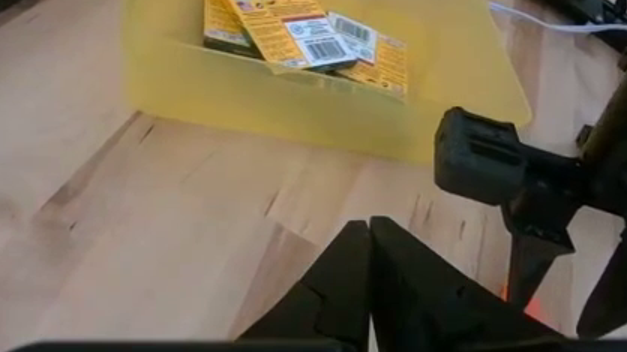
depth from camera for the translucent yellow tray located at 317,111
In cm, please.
around 28.3cm
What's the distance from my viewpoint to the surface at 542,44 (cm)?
around 52.1cm
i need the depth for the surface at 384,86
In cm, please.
around 35.7cm
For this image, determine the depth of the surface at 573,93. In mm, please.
around 490mm
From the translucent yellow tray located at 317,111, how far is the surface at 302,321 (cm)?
around 22.8cm
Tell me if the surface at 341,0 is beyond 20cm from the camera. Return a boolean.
true
